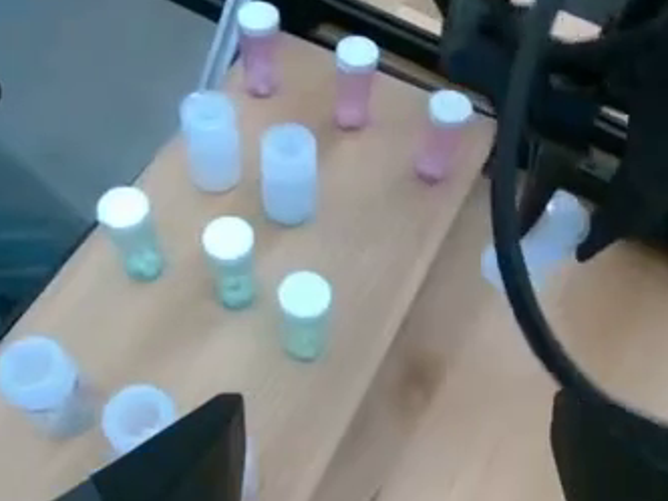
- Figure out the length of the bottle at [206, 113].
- roughly 6.6 cm
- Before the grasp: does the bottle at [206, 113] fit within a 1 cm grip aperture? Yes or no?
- no
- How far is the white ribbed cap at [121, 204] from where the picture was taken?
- roughly 34.7 cm
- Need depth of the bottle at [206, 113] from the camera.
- roughly 38.3 cm
